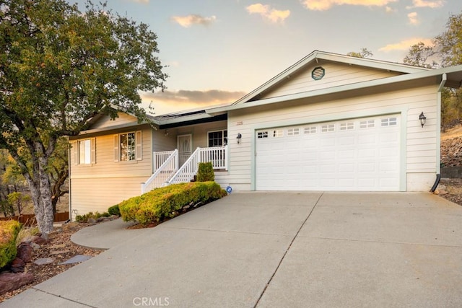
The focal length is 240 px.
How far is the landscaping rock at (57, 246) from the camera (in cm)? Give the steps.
Endpoints: (49, 247), (65, 246)
Physical size ≈ 32.9 cm
Size in the image = √((65 − 49)² + (247 − 246)²) = 16 px
Distance from the camera = focal length × physical size ÷ size in the image = 240 × 32.9 ÷ 16 = 493.5 cm
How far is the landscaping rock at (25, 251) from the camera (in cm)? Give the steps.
Endpoints: (25, 242), (25, 263)
Physical size ≈ 34.0 cm
Size in the image = 263 − 242 = 21 px
Distance from the camera = focal length × physical size ÷ size in the image = 240 × 34.0 ÷ 21 = 388.6 cm
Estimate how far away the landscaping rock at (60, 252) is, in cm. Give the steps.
Endpoints: (50, 253), (69, 250)
Physical size ≈ 36.6 cm
Size in the image = √((69 − 50)² + (253 − 250)²) = 19 px
Distance from the camera = focal length × physical size ÷ size in the image = 240 × 36.6 ÷ 19 = 462.3 cm
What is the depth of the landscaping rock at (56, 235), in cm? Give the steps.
Endpoints: (48, 237), (62, 231)
Physical size ≈ 39.1 cm
Size in the image = √((62 − 48)² + (237 − 231)²) = 15 px
Distance from the camera = focal length × physical size ÷ size in the image = 240 × 39.1 ÷ 15 = 625.6 cm
